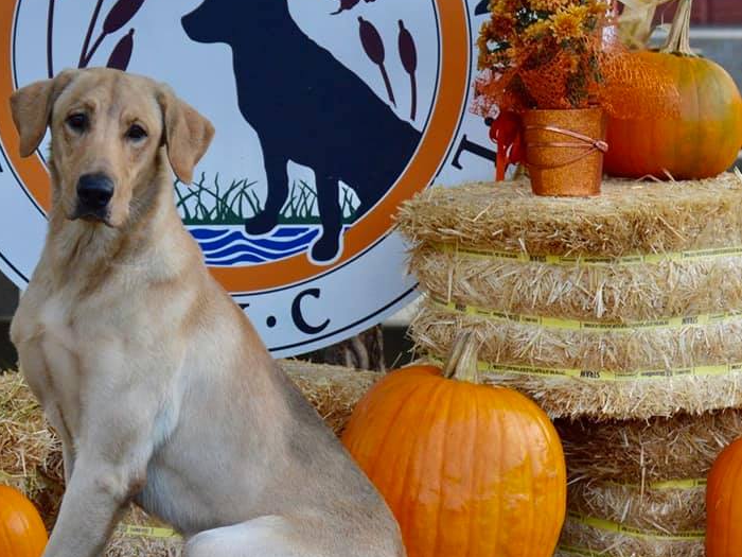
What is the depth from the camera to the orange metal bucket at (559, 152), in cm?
534.0
